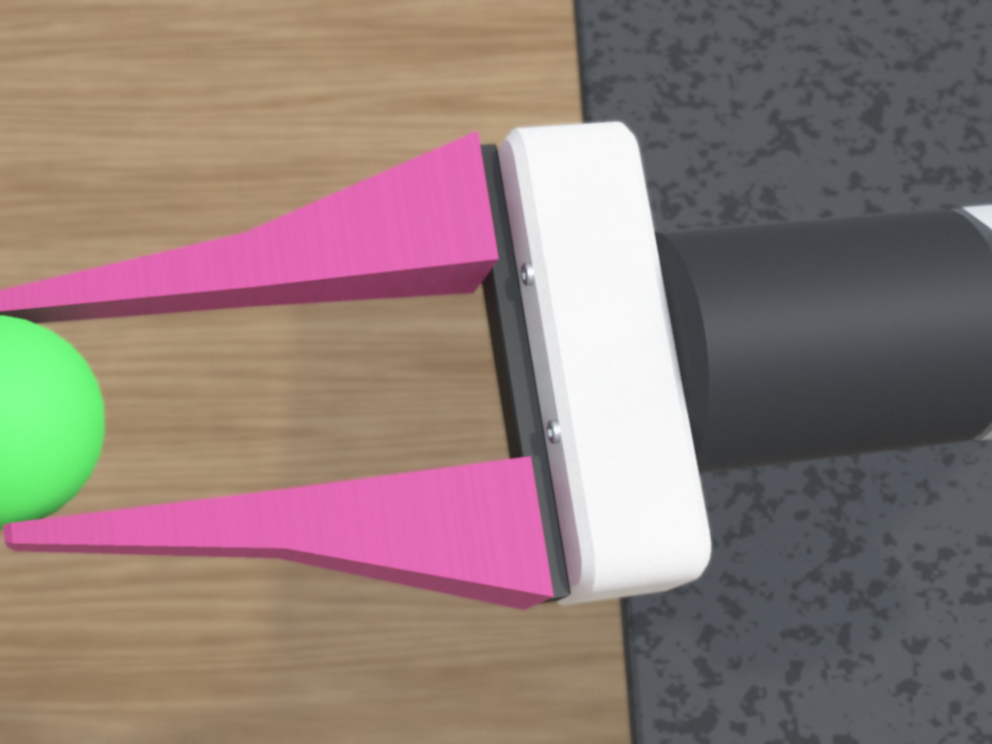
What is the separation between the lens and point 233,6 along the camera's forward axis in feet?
5.678

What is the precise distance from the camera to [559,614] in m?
1.302

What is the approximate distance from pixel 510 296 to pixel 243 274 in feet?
0.187

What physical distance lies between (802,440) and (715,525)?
0.916ft

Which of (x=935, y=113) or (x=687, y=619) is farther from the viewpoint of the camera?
(x=935, y=113)

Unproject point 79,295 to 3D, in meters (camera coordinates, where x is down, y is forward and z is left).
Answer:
(-0.015, 0.333, 0.084)

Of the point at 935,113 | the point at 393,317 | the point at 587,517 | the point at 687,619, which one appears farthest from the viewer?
the point at 393,317

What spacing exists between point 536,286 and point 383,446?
41.80 inches

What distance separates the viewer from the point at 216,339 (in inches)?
57.75

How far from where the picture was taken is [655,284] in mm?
348

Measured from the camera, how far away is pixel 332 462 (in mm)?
1388

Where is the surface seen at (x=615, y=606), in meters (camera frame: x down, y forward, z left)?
(0.185, 1.306, -0.094)

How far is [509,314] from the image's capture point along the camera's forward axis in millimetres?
354

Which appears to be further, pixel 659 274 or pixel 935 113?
pixel 935 113

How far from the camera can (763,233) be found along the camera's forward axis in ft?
1.174

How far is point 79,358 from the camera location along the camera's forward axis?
32.9cm

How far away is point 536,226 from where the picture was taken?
0.346m

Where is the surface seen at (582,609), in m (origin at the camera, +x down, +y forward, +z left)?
(0.187, 1.305, -0.068)

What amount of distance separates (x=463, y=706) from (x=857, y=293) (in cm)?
95.1

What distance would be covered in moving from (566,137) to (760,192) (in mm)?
395

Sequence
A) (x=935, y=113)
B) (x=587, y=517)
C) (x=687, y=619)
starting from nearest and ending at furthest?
1. (x=587, y=517)
2. (x=687, y=619)
3. (x=935, y=113)

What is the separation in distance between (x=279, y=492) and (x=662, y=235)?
0.099 m

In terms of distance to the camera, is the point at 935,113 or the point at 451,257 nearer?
the point at 451,257
